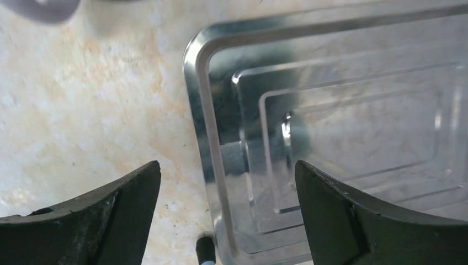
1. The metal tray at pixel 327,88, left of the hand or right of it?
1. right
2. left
1
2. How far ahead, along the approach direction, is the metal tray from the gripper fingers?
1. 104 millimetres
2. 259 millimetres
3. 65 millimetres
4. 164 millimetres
1
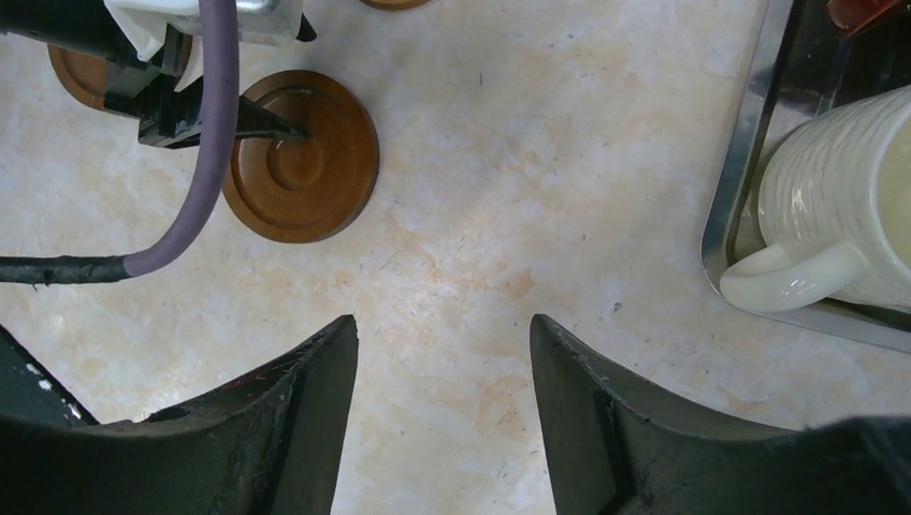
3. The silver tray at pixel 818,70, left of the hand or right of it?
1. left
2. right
2
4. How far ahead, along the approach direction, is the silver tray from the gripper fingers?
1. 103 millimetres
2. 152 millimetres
2
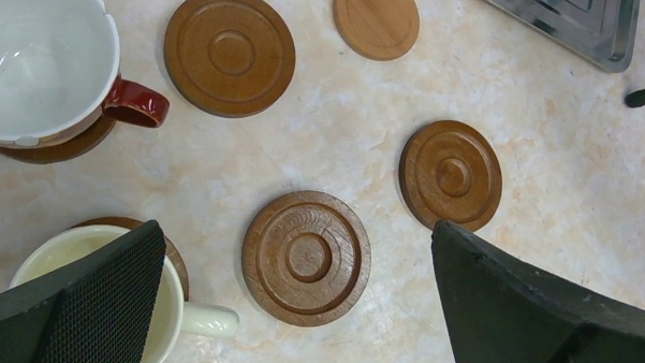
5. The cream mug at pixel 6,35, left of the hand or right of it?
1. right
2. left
2
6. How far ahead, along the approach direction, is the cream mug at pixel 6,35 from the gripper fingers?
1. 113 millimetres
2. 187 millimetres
2
